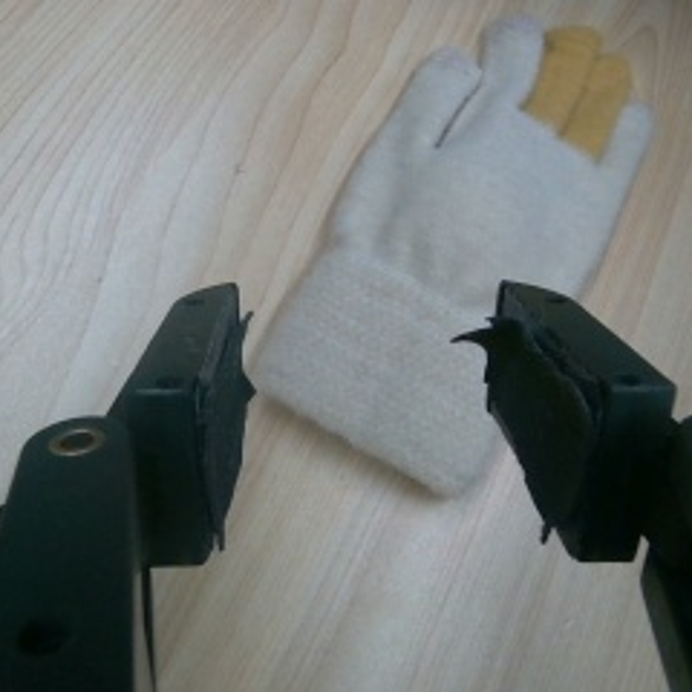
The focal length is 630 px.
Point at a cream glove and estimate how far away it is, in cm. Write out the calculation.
Location: (480, 206)
Edge pixels: (346, 185), (538, 284)
Size in the image = √((538 - 346)² + (284 - 185)²) = 216 px
Real size ≈ 7.2 cm
Depth = focal length · real size / size in the image = 630 · 7.2 / 216 = 21.0 cm
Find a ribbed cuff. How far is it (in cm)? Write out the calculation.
Location: (361, 364)
Edge pixels: (355, 442), (438, 297)
Size in the image = √((438 - 355)² + (442 - 297)²) = 167 px
Real size ≈ 5.1 cm
Depth = focal length · real size / size in the image = 630 · 5.1 / 167 = 19.2 cm
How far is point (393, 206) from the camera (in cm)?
20.5
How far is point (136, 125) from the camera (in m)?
0.22
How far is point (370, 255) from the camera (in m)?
0.20
